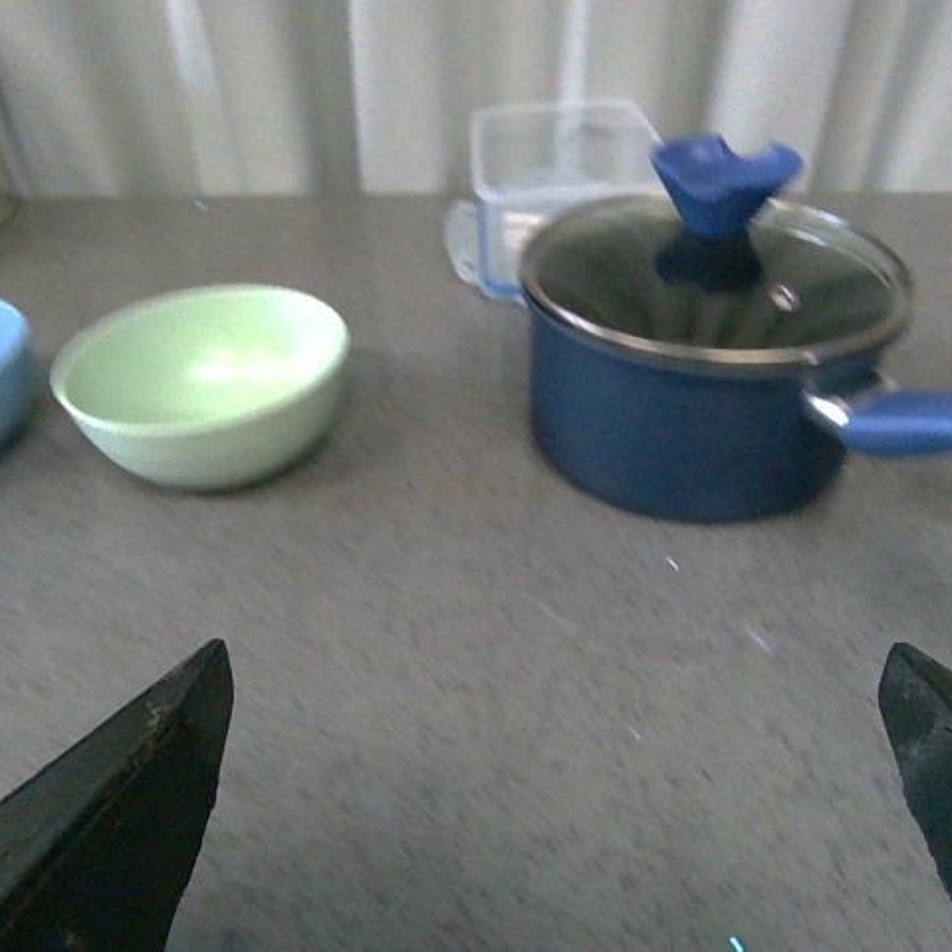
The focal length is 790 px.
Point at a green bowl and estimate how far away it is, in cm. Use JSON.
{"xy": [203, 381], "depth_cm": 46.9}
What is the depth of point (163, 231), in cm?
74.4
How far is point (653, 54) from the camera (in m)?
0.607
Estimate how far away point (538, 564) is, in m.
0.369
